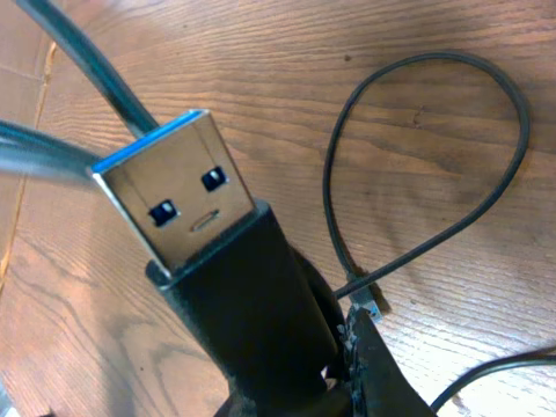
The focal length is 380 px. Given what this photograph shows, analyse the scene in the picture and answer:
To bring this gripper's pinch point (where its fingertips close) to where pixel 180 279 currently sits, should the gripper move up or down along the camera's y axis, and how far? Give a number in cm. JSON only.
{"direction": "up", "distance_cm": 2.1}

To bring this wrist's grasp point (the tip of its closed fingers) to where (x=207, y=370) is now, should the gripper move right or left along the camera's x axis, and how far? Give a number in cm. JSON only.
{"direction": "left", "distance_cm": 7.0}

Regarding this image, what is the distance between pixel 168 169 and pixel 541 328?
193 millimetres

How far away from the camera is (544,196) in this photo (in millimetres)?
180

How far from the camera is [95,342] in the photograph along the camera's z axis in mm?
504

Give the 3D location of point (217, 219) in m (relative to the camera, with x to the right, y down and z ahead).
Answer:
(-0.012, 0.002, 0.076)

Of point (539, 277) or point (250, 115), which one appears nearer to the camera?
point (539, 277)

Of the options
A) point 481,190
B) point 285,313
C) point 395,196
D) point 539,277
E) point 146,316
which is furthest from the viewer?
point 146,316

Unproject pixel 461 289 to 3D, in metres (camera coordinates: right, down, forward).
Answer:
(0.103, 0.045, 0.202)

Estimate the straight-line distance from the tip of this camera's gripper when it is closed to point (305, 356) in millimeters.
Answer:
21

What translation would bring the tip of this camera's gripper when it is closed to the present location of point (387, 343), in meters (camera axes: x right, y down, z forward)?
(0.060, 0.049, 0.134)

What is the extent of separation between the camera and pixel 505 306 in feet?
0.611

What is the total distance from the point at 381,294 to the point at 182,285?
0.187 meters

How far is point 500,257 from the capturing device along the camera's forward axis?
0.191 m

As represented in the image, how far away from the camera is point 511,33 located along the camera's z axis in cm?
20.1

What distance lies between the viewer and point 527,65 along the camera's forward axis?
19.4cm

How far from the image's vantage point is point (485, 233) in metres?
0.198

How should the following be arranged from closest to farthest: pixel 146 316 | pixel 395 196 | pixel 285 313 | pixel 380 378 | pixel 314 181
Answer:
1. pixel 380 378
2. pixel 285 313
3. pixel 395 196
4. pixel 314 181
5. pixel 146 316

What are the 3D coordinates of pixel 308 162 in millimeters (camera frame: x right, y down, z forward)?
(25, -36, 294)

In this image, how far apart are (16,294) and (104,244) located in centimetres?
37.1

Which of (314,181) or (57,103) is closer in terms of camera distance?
(314,181)

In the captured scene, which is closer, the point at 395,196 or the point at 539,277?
the point at 539,277

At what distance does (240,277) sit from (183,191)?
2.1 centimetres

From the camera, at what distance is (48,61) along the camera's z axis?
2.717 ft

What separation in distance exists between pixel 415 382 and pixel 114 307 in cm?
39.0

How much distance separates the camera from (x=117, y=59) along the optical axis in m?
0.586

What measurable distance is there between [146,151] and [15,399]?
2.673 feet
